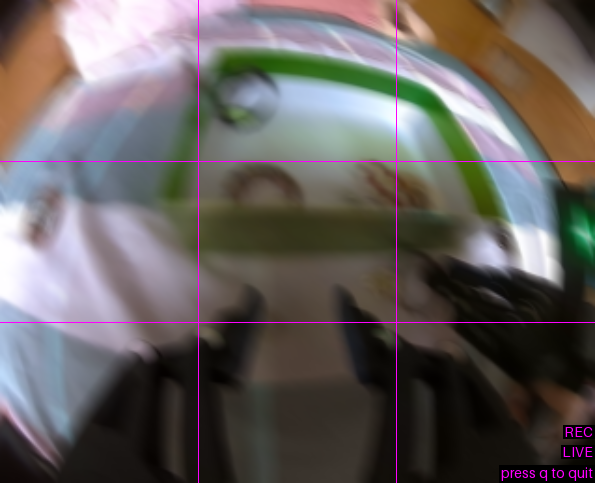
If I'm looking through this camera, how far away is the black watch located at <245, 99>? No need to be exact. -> About 0.24 metres.
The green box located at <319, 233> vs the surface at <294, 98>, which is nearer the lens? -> The green box located at <319, 233>.
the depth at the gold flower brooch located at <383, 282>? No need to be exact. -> About 0.18 metres.
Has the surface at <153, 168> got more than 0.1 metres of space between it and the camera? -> Yep.
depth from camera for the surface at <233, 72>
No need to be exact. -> About 0.20 metres.
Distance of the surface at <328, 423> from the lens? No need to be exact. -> About 0.13 metres.
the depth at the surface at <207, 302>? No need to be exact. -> About 0.15 metres.
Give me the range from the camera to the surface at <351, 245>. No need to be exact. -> About 0.16 metres.
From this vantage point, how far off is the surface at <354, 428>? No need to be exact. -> About 0.13 metres.
